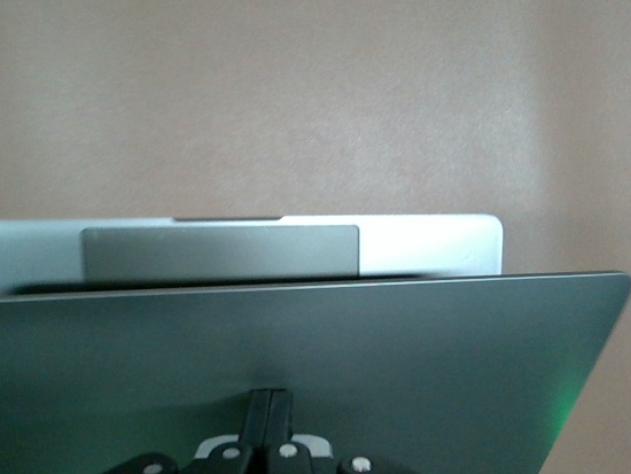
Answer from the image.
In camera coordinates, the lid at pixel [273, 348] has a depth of fifteen centimetres.
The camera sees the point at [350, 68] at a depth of twenty-three centimetres.
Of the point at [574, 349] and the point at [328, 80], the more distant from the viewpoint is the point at [328, 80].
